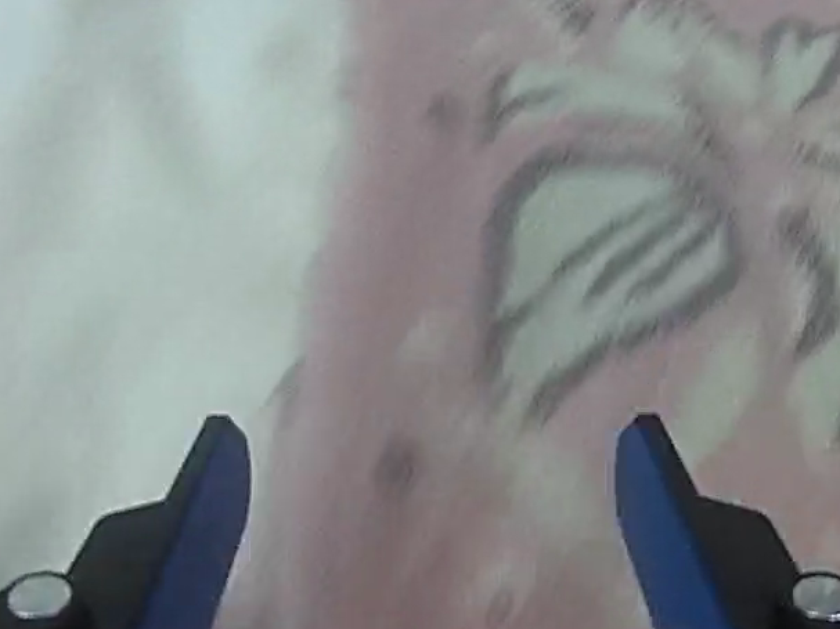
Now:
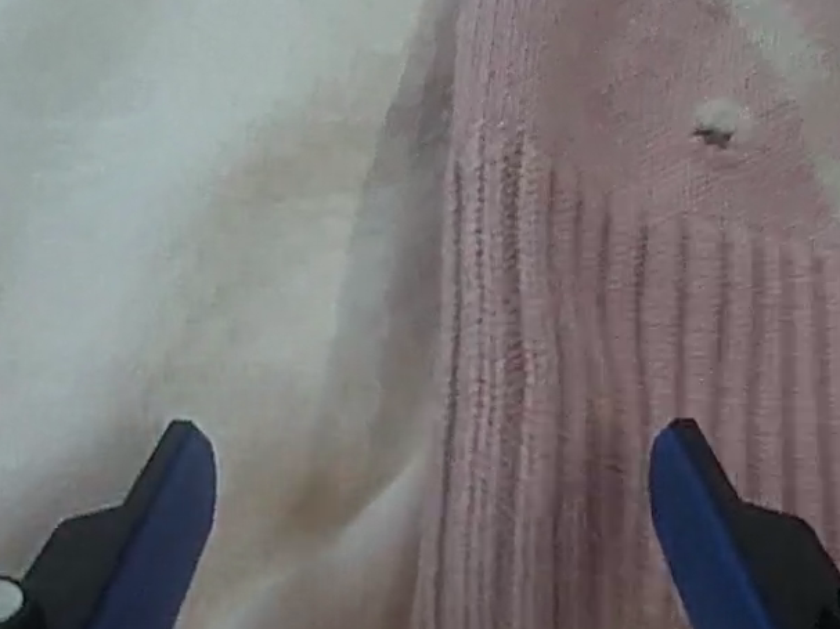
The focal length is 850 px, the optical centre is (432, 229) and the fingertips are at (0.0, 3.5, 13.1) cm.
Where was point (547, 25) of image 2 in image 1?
[337, 572]
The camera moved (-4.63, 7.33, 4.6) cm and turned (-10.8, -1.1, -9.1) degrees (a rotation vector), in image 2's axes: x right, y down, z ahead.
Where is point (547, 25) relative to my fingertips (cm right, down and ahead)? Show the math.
In image 1: (337, 572)
Lens distortion: too large to triangulate
Depth by eye: about 14.8 cm
Right of the camera: about 2.1 cm
Down from the camera: about -3.7 cm
From the fingertips = (right, down, depth) - fingertips = (2.1, -3.7, 14.8) - (0.0, 3.5, 13.1) = (2.1, -7.2, 1.7) cm
Is that point where the fingertips would close? no
